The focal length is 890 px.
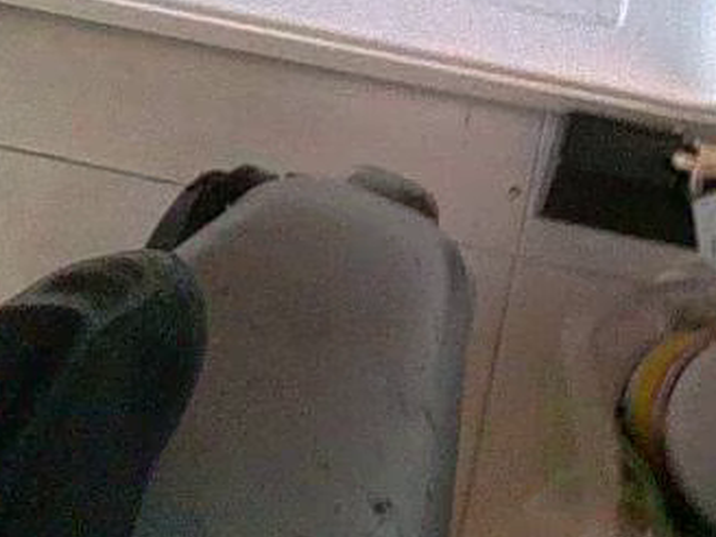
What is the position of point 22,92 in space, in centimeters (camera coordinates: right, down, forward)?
(-20.8, -11.1, 57.2)

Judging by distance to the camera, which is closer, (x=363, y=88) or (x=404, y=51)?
(x=404, y=51)

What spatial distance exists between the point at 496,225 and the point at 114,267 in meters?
0.450

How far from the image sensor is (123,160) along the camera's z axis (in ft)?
1.843

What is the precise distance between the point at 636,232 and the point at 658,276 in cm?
3.2

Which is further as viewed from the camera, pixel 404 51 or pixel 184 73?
pixel 184 73

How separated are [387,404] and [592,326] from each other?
420 millimetres

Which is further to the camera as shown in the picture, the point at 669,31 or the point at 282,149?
the point at 282,149

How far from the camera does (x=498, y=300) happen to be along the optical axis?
1.742 ft

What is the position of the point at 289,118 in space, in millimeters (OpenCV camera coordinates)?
(-41, -92, 543)

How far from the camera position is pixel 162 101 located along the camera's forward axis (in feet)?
1.822

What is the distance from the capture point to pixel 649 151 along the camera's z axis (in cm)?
48.6

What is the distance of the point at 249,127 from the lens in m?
0.547

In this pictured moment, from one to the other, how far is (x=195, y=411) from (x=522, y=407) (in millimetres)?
437

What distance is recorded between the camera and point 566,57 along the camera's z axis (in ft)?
1.448

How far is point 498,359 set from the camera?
1.746ft

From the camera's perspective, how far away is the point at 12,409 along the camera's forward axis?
0.230 ft
